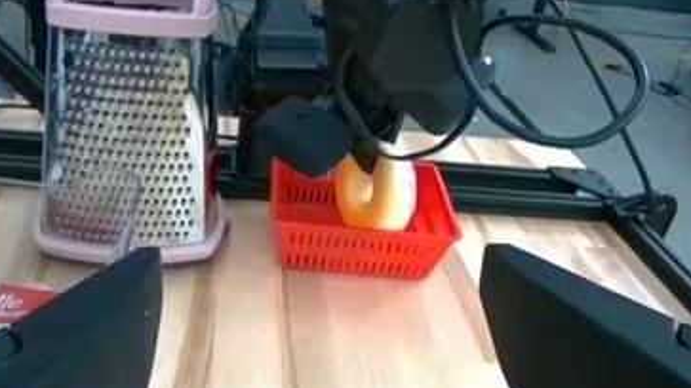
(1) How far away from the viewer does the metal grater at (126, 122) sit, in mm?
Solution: 440 millimetres from the camera.
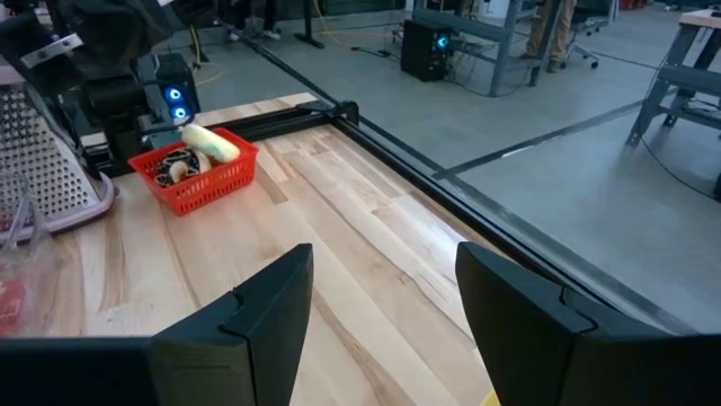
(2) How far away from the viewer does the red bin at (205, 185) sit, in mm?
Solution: 513 millimetres from the camera.
